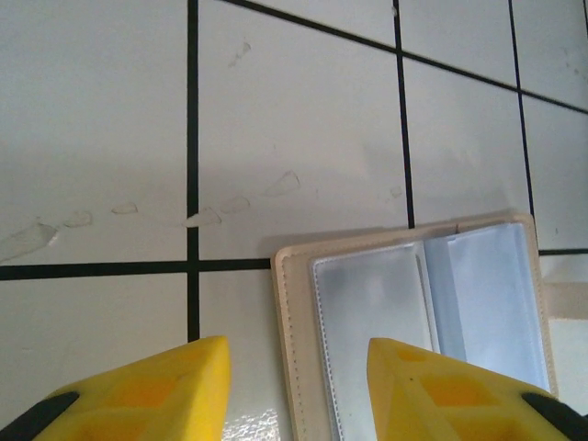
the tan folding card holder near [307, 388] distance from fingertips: 4.8 centimetres
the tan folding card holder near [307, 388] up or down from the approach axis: down
